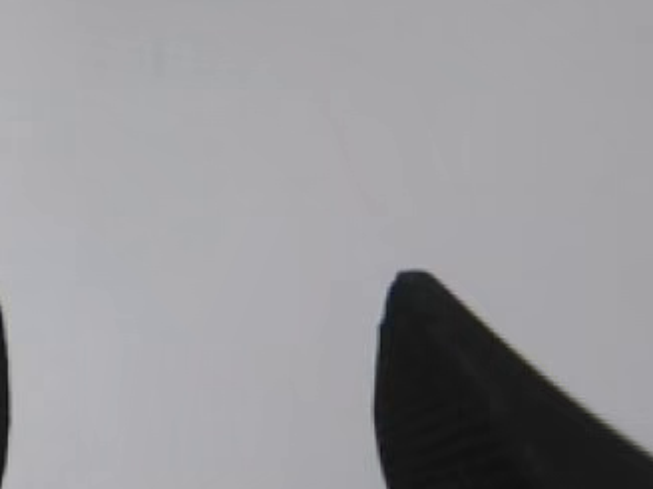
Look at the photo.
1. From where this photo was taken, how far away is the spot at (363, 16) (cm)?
Approximately 45.4 cm.
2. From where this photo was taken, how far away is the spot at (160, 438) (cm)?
Approximately 34.1 cm.
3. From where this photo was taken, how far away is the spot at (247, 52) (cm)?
Approximately 43.8 cm.
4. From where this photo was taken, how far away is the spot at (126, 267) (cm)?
Approximately 37.5 cm.
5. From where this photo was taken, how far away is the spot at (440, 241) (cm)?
Approximately 39.0 cm.
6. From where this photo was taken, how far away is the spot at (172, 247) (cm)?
Approximately 38.1 cm.
